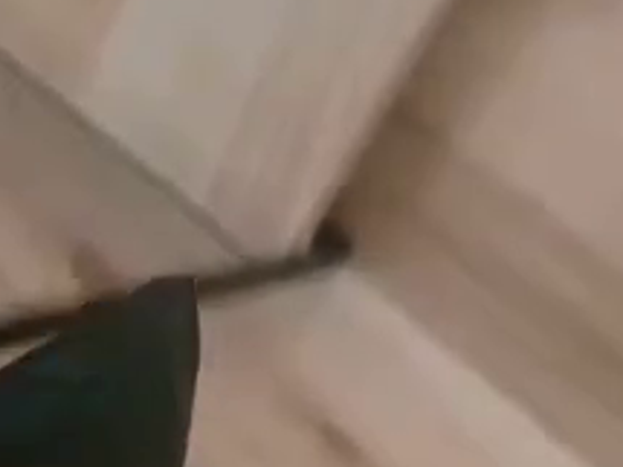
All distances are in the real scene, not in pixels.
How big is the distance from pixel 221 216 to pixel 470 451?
10.5 centimetres

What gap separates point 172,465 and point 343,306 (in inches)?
8.26

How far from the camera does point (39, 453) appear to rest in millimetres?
70

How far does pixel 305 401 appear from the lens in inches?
12.46

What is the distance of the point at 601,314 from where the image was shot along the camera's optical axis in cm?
27.2

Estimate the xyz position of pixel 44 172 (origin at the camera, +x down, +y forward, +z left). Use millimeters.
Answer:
(-23, 360, 99)

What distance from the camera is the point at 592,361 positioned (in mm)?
274

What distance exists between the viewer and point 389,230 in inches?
11.78

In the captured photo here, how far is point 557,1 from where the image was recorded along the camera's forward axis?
271mm

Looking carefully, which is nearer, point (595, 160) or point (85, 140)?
point (595, 160)

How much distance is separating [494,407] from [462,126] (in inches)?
3.38

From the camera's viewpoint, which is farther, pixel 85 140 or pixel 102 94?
pixel 85 140

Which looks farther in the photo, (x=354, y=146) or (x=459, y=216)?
(x=459, y=216)

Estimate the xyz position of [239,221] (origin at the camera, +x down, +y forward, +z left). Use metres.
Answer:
(-0.004, 0.272, 0.020)

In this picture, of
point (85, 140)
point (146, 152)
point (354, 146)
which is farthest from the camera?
point (85, 140)

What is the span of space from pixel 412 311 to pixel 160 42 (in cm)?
11.3

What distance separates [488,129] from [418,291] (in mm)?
55

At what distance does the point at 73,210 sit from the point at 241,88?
115mm

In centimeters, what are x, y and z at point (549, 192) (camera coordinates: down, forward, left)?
(-1.2, 27.6, -7.1)

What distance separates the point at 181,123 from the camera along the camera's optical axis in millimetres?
279

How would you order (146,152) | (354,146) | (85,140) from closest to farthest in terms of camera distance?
1. (354,146)
2. (146,152)
3. (85,140)

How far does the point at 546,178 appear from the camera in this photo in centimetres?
27.6

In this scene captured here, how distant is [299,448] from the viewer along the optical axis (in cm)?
31.9
